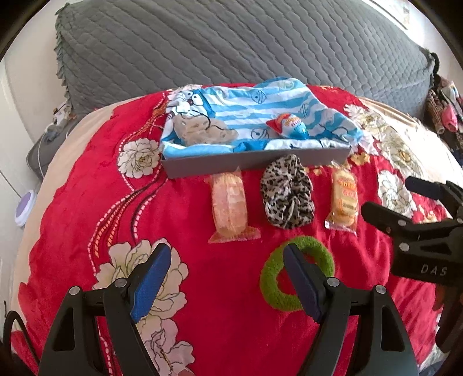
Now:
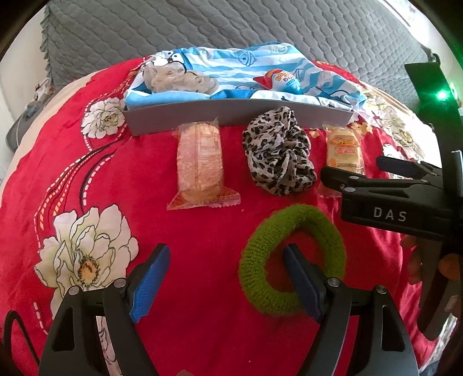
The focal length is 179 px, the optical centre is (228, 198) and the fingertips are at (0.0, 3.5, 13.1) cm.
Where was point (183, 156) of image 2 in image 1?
[217, 203]
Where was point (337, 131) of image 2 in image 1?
[341, 172]
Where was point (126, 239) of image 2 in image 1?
[176, 264]
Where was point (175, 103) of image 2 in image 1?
[205, 156]
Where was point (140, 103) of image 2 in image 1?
[177, 155]
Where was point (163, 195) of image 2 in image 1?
[202, 232]
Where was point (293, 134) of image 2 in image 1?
[298, 179]
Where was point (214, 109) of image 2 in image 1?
[236, 159]
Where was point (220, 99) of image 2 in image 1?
[241, 152]
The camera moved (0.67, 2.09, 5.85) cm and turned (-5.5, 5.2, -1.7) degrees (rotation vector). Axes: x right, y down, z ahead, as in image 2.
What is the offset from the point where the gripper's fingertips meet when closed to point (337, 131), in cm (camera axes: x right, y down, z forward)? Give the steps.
In image 1: (341, 172)
Lens distortion: too large to triangulate
Depth ≈ 17.6 cm
Right of the camera ≈ 13.0 cm
Down from the camera ≈ -8.0 cm
From the fingertips = (right, down, depth) - fingertips = (13.0, -8.0, 17.6) - (0.0, 3.5, 13.1) = (13.0, -11.5, 4.5) cm
Is that point where the fingertips would close? no
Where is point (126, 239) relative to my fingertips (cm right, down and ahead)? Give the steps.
In image 1: (176, 264)
Lens distortion: too large to triangulate
Depth ≈ 12.7 cm
Right of the camera ≈ -8.4 cm
Down from the camera ≈ 3.3 cm
From the fingertips = (right, down, depth) - fingertips = (-8.4, 3.3, 12.7) - (0.0, 3.5, 13.1) = (-8.4, -0.2, -0.4) cm
Is that point where the fingertips would close? no
